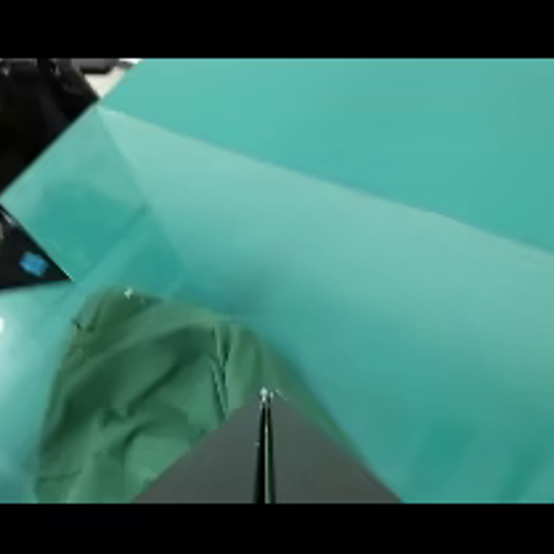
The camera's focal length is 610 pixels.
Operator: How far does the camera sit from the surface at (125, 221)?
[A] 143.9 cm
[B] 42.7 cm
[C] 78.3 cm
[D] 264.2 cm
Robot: C
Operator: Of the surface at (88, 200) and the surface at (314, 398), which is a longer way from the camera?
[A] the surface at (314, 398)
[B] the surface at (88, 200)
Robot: B
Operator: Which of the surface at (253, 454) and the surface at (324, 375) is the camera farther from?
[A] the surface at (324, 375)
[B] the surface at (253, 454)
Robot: A
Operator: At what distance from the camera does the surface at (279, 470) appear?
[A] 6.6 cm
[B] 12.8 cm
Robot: B
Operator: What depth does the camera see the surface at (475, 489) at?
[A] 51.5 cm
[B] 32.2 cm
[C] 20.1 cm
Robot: A
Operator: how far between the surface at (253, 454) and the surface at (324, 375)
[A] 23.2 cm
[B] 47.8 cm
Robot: B
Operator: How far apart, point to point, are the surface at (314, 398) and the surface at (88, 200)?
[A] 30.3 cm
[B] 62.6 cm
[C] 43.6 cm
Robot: C
